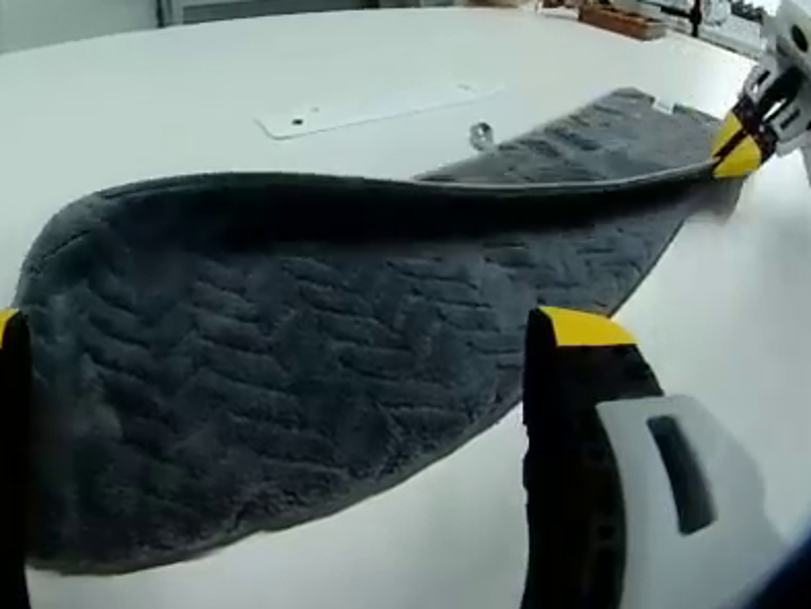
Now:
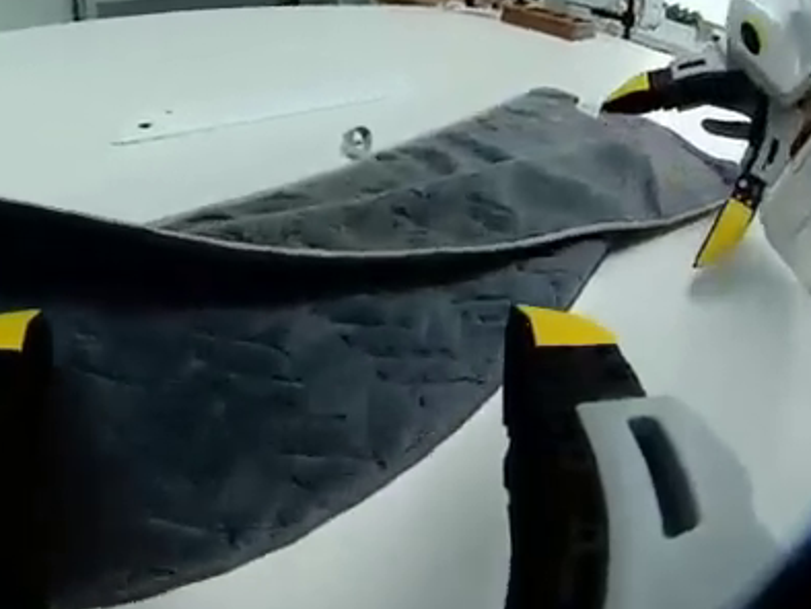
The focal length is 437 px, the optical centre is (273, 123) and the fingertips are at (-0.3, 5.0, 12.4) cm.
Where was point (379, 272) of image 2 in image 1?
[526, 233]
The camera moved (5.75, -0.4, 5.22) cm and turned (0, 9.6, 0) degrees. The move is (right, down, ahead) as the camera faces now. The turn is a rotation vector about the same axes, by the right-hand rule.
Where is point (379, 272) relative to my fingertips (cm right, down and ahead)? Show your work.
In image 1: (526, 233)
Lens distortion: too large to triangulate
Depth by eye ≈ 17.6 cm
Right of the camera ≈ 4.6 cm
Down from the camera ≈ 6.4 cm
Offset = (right, down, depth) - fingertips = (4.6, 6.4, 17.6) - (-0.3, 5.0, 12.4) = (4.9, 1.4, 5.2) cm
Between the fingers? no
